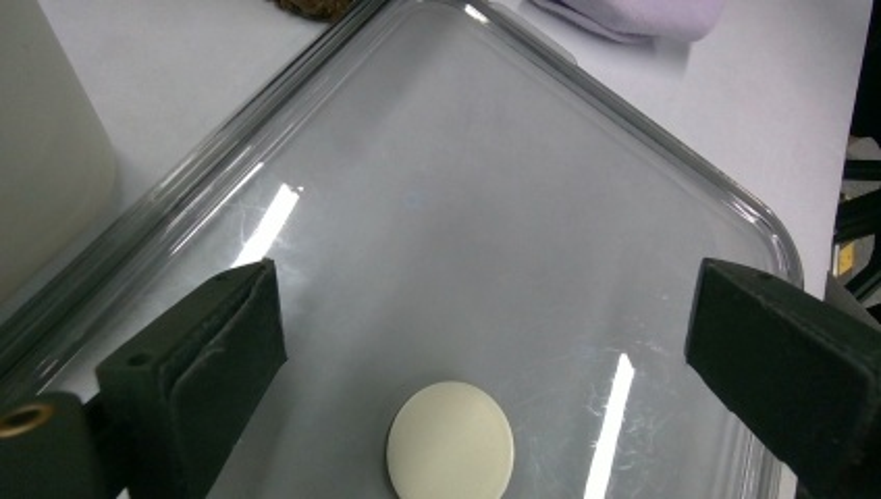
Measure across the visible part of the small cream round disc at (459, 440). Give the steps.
True size ≈ 3.4 cm
Opposite edges: (389, 440), (512, 440)
Apparent size = 512 − 389 = 123 px
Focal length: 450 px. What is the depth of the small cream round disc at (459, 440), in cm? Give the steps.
Distance from the camera = focal length × true size ÷ apparent size = 450 × 3.4 ÷ 123 = 12.4 cm
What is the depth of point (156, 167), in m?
0.12
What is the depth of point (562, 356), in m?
0.14
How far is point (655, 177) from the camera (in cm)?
18.2
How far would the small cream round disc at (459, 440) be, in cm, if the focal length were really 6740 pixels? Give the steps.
Distance from the camera = focal length × true size ÷ apparent size = 6740 × 3.4 ÷ 123 = 186.3 cm
